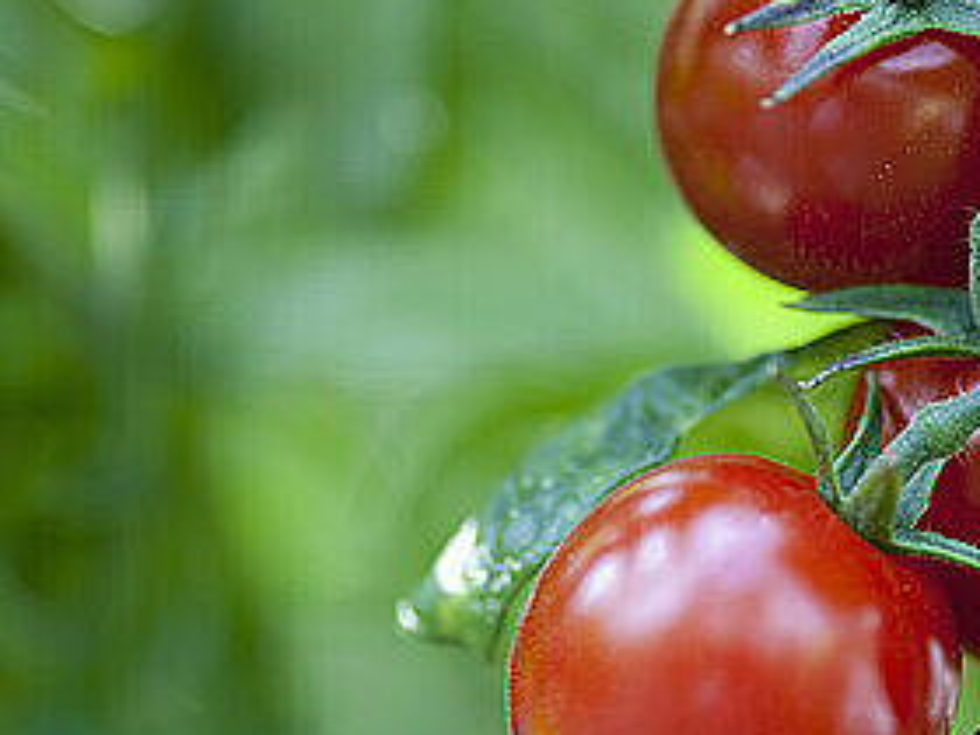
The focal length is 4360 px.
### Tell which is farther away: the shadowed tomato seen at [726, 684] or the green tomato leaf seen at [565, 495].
It's the green tomato leaf.

